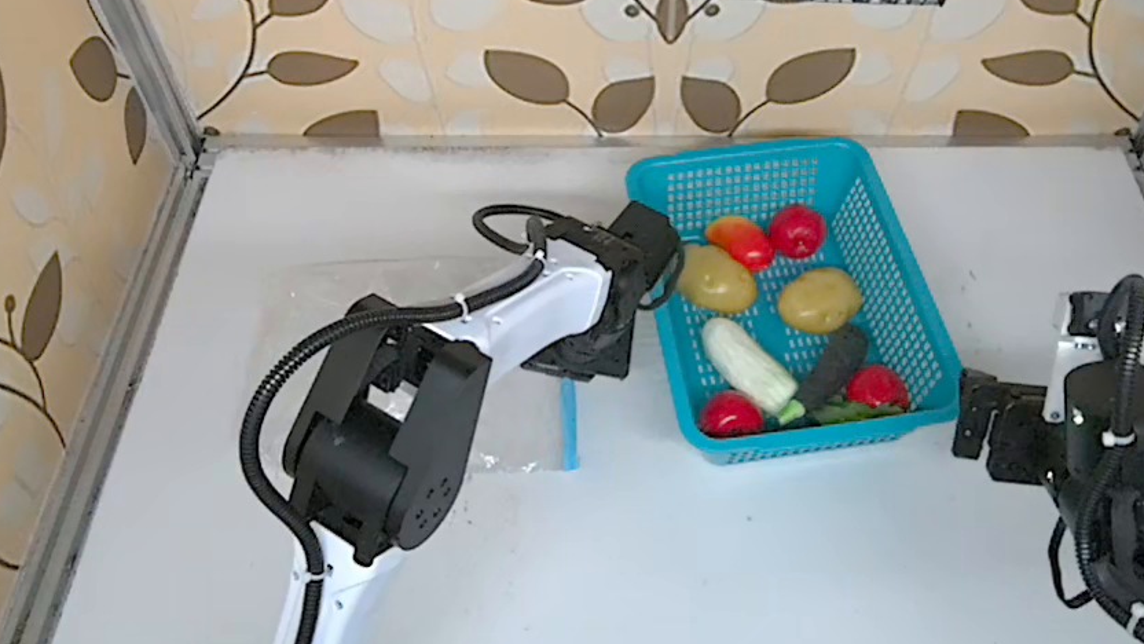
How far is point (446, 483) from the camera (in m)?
0.60
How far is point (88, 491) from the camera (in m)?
0.96
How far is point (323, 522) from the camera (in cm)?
60.8
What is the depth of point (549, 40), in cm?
113.8
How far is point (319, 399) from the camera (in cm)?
59.6
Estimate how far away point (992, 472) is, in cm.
71.5
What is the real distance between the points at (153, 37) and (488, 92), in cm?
38.1
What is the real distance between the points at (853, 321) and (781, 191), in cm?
16.8
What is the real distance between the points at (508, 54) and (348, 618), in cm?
72.0
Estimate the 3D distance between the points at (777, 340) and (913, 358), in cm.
14.0
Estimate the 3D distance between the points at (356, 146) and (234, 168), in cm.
15.3
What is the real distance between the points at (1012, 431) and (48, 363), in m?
0.86
